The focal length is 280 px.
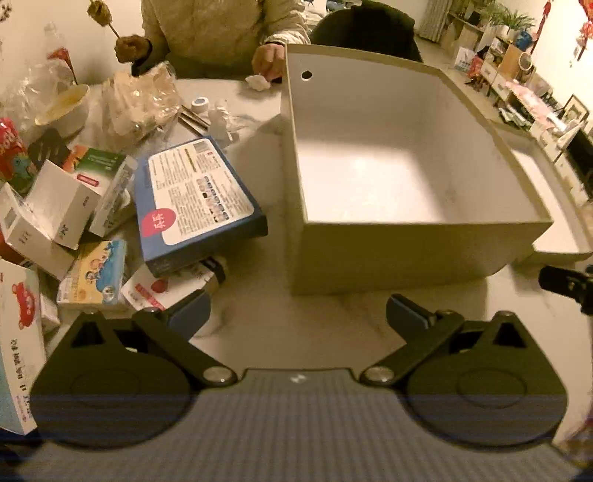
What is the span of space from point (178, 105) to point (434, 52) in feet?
13.97

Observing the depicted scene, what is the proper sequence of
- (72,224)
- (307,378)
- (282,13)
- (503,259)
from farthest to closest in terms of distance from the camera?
(282,13) > (503,259) > (72,224) > (307,378)

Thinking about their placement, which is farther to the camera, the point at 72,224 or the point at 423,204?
the point at 423,204

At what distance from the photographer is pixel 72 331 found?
0.209 feet

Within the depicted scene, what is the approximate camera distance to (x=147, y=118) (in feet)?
0.99

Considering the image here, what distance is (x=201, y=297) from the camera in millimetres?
120

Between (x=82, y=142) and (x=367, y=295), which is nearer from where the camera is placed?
(x=367, y=295)

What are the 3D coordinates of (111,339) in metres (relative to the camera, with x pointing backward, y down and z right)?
(-0.065, 0.034, -0.058)

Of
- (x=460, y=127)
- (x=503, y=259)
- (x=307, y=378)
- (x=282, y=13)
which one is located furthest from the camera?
(x=282, y=13)

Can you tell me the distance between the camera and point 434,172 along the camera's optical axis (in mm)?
355

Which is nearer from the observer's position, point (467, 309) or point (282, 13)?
point (467, 309)

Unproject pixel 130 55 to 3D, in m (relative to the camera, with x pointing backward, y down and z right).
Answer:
(-0.466, -0.413, -0.399)

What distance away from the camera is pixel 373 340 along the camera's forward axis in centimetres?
22.4

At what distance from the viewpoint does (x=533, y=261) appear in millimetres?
275

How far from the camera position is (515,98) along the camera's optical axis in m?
1.91

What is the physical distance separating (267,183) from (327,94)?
0.18 metres

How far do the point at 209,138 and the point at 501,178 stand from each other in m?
0.35

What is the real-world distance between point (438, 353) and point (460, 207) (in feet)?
1.00

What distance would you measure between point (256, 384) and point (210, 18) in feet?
2.54

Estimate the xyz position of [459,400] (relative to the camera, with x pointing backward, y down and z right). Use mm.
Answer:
(-44, 38, 35)

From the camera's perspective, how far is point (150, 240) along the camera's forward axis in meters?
0.20

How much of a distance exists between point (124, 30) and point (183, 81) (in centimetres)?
55.6

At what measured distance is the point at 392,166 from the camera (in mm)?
349
